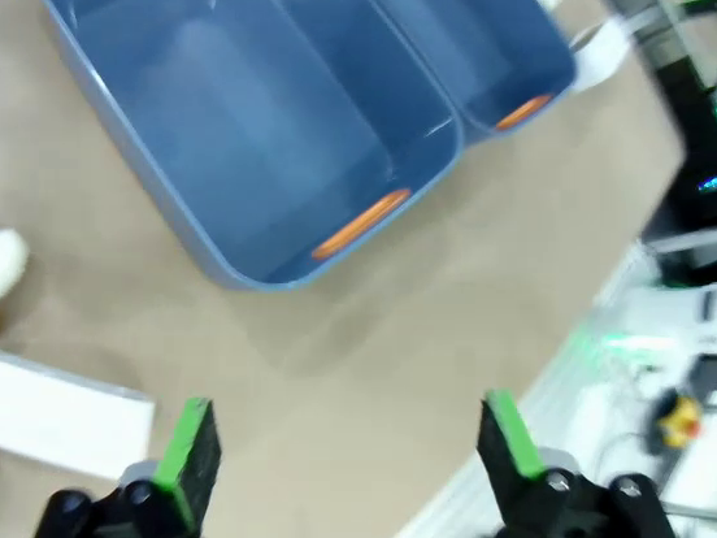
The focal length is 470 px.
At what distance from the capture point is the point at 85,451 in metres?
0.214

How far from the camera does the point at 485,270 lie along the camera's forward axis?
1.473ft

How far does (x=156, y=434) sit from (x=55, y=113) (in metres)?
0.248

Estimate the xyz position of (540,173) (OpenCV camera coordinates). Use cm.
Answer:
(20.8, -10.9, 50.4)

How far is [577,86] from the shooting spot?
0.529 m

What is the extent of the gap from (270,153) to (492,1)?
0.300 meters

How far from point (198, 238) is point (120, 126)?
8.1 centimetres

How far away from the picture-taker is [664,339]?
683 millimetres

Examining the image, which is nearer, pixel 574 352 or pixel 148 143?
pixel 148 143

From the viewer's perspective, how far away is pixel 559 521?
0.083 m

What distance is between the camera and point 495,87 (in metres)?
0.477

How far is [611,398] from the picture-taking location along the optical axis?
0.757 m

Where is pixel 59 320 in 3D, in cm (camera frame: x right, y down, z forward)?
(-20.5, 3.4, 27.7)

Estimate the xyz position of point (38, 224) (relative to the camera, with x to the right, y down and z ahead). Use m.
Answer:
(-0.224, -0.033, 0.277)

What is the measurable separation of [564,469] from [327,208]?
11.68 inches

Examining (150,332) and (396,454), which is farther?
(396,454)

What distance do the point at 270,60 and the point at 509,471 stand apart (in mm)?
358

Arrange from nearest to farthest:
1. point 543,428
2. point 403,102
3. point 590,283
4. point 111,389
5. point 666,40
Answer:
1. point 111,389
2. point 403,102
3. point 590,283
4. point 543,428
5. point 666,40

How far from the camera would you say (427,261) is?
419 mm

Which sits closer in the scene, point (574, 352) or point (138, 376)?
point (138, 376)

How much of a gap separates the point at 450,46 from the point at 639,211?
14.87 inches

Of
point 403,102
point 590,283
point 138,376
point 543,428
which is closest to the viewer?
point 138,376

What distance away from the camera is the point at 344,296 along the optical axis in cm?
37.9
